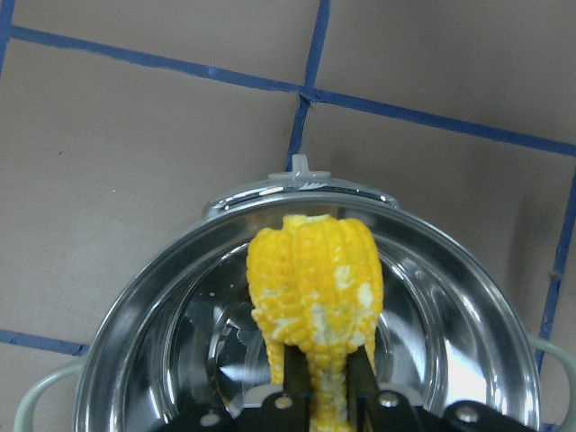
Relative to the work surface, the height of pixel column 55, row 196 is 0.0 inches.
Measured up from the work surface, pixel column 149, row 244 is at 0.0 inches.
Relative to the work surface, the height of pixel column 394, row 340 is 2.3 inches.
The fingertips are 7.2 inches off the work surface.
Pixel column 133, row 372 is 4.4 inches above the work surface.
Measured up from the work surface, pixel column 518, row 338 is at 5.0 inches.
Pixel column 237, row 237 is 5.6 inches above the work surface.
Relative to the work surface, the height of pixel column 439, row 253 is 5.6 inches.
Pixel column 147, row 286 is 5.1 inches above the work surface.
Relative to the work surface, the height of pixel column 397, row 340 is 2.3 inches.
